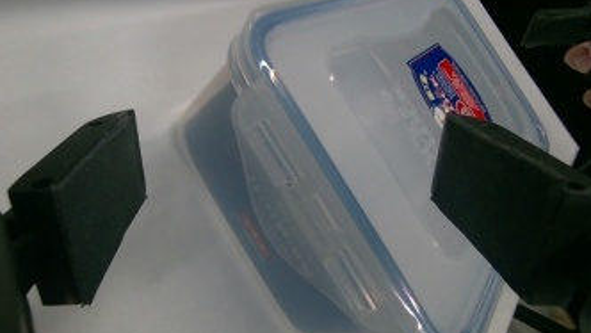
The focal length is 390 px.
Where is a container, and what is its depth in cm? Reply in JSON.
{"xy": [312, 125], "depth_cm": 11.1}
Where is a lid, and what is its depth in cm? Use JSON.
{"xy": [374, 59], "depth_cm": 14.3}
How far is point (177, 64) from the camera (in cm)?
18.0
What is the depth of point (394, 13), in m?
0.17
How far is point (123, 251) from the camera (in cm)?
13.3
